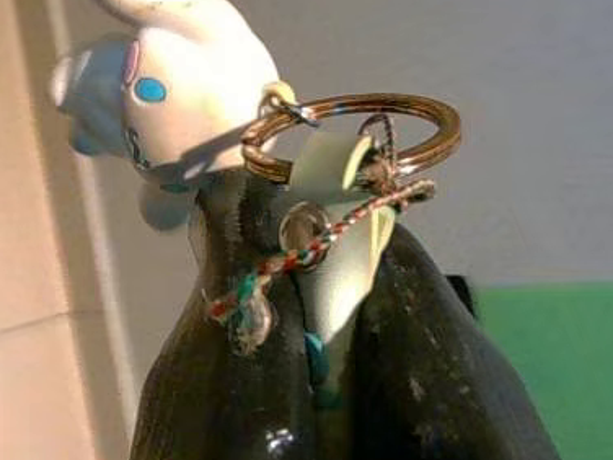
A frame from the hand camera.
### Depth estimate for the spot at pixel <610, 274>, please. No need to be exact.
46 centimeters

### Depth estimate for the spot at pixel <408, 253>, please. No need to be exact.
7 centimeters

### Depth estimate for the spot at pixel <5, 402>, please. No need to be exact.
79 centimeters

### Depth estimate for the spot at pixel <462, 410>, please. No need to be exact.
6 centimeters

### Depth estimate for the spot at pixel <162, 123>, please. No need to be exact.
10 centimeters

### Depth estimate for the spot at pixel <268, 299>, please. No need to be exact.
7 centimeters

